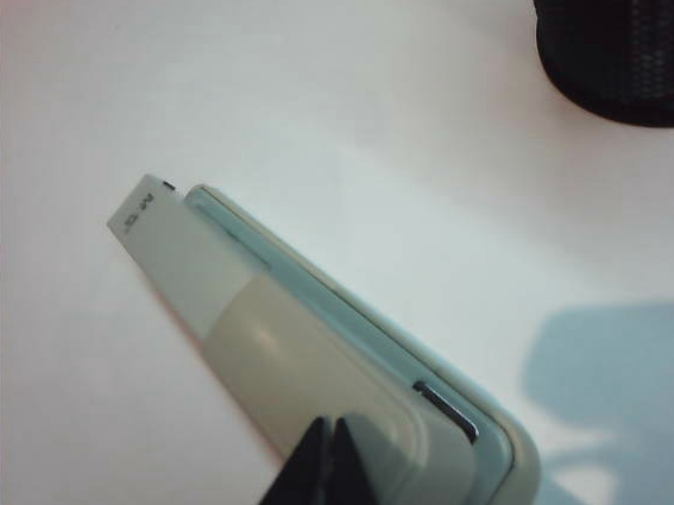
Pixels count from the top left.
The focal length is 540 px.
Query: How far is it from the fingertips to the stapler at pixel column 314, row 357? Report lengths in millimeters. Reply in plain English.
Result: Straight-line range from the fingertips to the stapler at pixel column 314, row 357: 24 mm.
